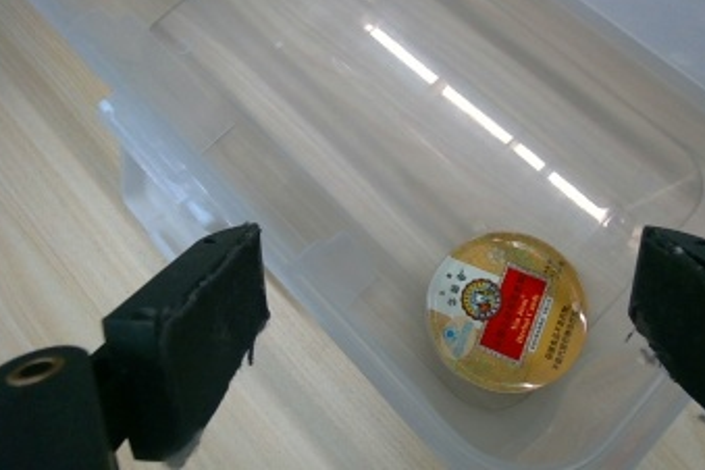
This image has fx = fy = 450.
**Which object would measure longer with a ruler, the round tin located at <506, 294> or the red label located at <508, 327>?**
round tin

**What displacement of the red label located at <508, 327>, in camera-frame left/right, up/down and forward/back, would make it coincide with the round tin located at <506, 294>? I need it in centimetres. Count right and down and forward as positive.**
0.0, -1.3, 0.4

